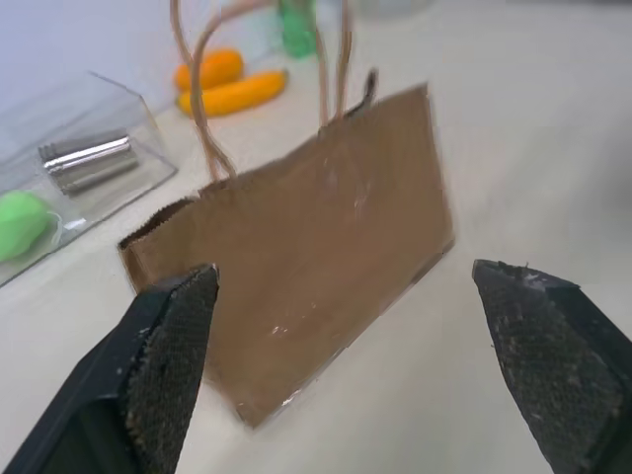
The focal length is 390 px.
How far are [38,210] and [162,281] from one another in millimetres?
418

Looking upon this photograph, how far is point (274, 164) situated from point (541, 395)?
16.2cm

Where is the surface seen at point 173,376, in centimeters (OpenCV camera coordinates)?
(-2.7, 2.5, 7.2)

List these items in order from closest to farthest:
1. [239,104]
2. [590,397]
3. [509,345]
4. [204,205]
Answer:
[590,397] → [509,345] → [204,205] → [239,104]

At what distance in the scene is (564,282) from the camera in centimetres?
7.6

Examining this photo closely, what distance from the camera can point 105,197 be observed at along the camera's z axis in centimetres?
45.8

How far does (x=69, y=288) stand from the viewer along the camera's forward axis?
1.240 feet

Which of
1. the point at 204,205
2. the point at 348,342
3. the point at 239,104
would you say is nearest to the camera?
the point at 204,205

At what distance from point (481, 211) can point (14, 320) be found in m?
0.439

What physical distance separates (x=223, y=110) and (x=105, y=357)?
0.547 m

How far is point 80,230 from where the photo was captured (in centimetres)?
43.2

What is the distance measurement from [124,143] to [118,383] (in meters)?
0.478

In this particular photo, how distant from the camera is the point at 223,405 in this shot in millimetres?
264

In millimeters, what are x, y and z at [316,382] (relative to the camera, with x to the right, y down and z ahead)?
(-1, 97, 267)

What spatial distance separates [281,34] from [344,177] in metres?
0.583

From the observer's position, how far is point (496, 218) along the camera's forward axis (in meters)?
0.334

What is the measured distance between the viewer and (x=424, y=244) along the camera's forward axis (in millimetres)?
294

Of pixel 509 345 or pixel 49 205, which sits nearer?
pixel 509 345

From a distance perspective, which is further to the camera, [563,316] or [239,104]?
[239,104]

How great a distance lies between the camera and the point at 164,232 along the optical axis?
0.565 ft

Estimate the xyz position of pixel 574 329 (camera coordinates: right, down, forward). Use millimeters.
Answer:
(43, 15, 65)

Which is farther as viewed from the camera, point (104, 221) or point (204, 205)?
point (104, 221)

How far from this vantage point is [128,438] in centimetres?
5.8
